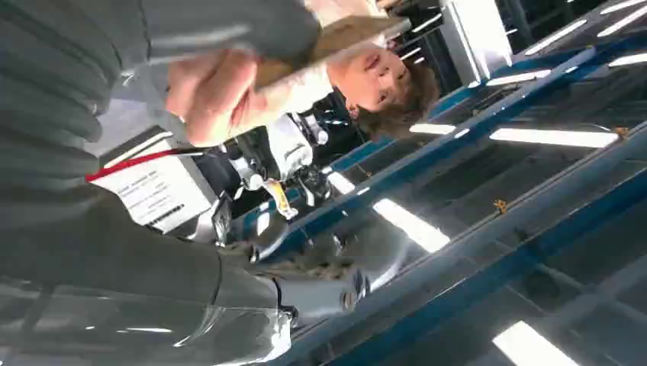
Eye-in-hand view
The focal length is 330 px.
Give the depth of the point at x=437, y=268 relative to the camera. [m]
2.33 m.
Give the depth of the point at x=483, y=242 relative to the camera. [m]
2.32 m.
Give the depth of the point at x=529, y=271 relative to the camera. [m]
2.15 m.
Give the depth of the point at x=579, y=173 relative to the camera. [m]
2.30 m.
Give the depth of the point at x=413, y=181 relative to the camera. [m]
3.67 m.
